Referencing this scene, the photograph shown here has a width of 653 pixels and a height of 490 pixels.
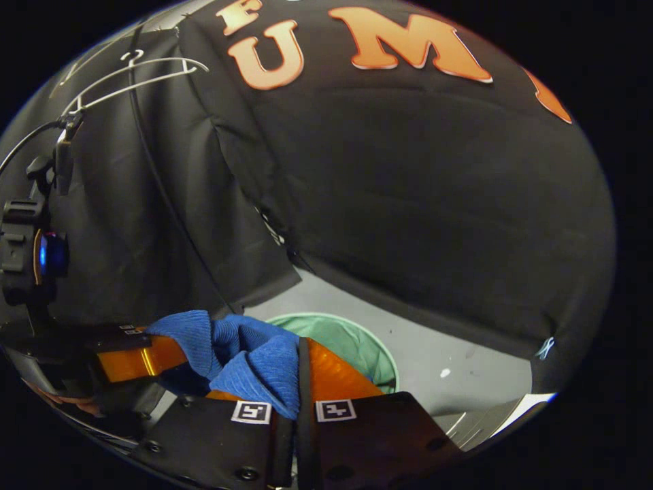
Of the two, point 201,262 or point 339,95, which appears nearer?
point 339,95

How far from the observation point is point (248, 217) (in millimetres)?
998

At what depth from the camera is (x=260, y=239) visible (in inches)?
41.35

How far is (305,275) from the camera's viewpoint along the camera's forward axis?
48.63 inches

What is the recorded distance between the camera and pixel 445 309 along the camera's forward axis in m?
0.813

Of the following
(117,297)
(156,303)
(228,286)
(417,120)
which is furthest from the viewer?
(228,286)

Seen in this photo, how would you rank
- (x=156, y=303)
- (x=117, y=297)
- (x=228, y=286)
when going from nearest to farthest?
1. (x=117, y=297)
2. (x=156, y=303)
3. (x=228, y=286)

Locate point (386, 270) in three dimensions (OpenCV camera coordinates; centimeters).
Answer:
(25.5, 12.0, 89.4)

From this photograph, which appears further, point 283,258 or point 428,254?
point 283,258

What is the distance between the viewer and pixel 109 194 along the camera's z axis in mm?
482

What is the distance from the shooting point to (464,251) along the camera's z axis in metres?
0.615

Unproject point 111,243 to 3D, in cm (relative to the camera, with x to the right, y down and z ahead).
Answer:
(-84.9, -1.3, 55.1)

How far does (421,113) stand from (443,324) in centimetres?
93.6

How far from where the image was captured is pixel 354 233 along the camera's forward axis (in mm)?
866

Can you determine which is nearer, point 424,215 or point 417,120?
point 417,120

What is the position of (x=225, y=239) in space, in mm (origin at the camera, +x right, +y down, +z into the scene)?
(-493, -31, 986)

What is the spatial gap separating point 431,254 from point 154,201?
108.7 centimetres

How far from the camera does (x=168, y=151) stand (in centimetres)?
64.2

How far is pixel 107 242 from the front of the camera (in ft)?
1.751

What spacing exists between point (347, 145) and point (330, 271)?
72.8 cm

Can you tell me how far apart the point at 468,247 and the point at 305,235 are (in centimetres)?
73.3

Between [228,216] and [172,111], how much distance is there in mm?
659

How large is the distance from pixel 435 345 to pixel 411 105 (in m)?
1.053
